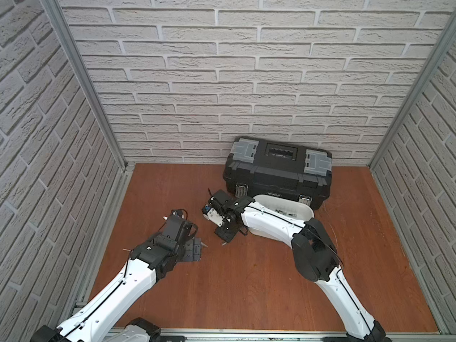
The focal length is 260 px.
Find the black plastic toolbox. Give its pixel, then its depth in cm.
(254, 167), 97.8 cm
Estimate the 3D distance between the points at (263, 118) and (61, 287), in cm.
94.0
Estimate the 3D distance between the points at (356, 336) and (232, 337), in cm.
34.7
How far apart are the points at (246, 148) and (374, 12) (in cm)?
57.7
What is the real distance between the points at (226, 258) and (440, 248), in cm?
71.1
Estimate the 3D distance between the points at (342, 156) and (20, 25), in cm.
121.5
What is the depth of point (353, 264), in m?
0.92
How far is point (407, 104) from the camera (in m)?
0.99
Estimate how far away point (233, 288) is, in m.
0.87
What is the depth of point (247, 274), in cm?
90.5
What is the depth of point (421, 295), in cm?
86.3
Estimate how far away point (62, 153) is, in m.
0.82
